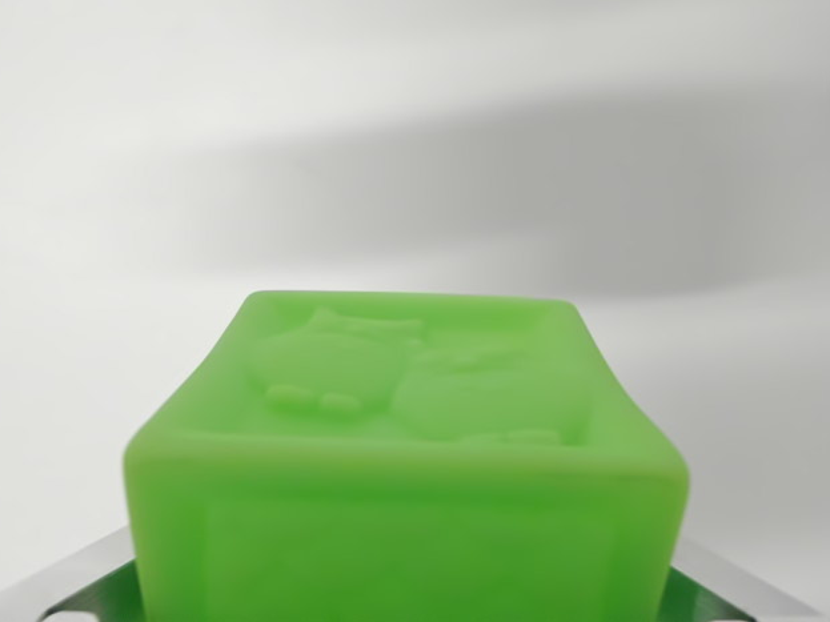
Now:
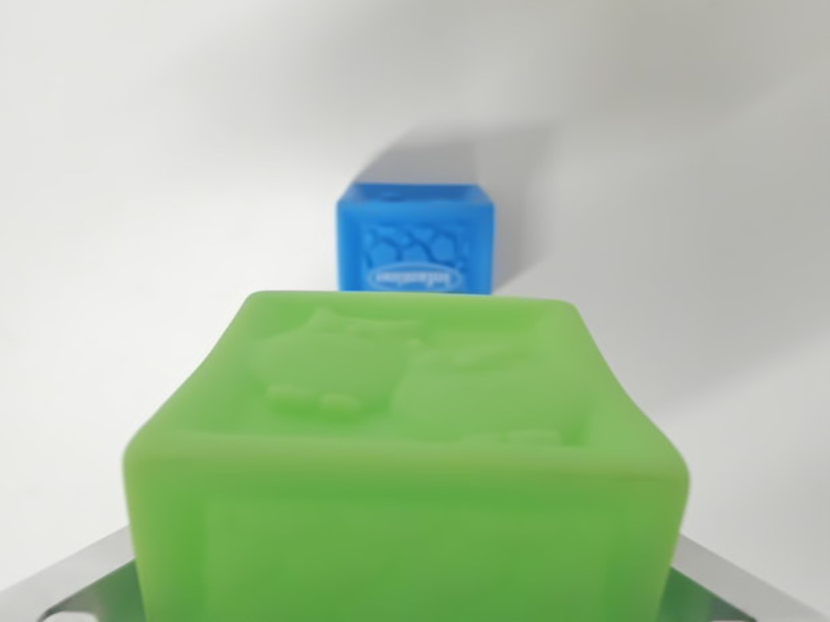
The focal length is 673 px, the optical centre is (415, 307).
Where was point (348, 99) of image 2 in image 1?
out of view
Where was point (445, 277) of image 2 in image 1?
out of view
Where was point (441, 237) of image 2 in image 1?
out of view
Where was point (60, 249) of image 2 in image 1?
out of view
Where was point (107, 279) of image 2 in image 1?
out of view
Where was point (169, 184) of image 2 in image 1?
out of view
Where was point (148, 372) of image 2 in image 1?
[547, 59]
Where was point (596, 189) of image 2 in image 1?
out of view
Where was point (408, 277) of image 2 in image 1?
out of view
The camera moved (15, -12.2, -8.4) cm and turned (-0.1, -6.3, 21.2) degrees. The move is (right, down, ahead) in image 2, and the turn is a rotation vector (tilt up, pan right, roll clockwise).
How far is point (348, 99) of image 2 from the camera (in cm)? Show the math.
Match in image 1: out of view, so can't triangulate
Depth ≈ 26.2 cm
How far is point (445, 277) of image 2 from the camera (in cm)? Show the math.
Match in image 1: out of view, so can't triangulate
Depth ≈ 23.3 cm
